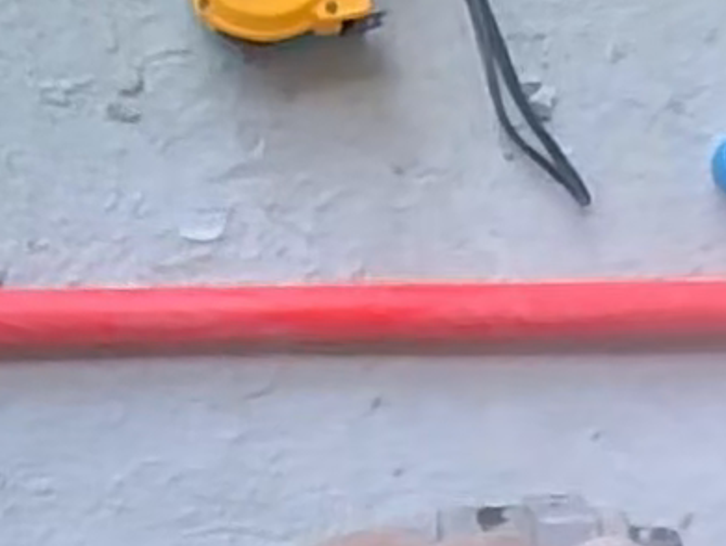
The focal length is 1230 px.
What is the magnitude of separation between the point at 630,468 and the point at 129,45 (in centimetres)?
24.4

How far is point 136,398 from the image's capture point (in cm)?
45.0

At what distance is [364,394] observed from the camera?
457 mm

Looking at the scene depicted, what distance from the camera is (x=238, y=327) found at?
1.426ft

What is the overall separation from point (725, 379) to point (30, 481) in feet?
0.85

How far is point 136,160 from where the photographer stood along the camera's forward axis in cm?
45.7

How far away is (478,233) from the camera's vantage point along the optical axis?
1.511ft

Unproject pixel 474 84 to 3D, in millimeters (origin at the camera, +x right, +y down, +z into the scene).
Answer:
(41, -70, 465)

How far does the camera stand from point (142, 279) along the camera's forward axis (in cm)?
45.1

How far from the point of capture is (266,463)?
451 mm

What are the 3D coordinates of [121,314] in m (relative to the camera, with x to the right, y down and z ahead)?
(-0.086, 0.015, 0.437)

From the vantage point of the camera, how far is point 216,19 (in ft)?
1.41

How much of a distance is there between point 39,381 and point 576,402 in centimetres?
19.9

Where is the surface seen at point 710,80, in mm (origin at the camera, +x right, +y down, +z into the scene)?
(129, -71, 470)

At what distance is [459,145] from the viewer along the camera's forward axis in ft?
1.52

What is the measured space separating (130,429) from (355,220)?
11.4cm

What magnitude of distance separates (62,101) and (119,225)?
0.05 metres

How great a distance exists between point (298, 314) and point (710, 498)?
0.551 ft
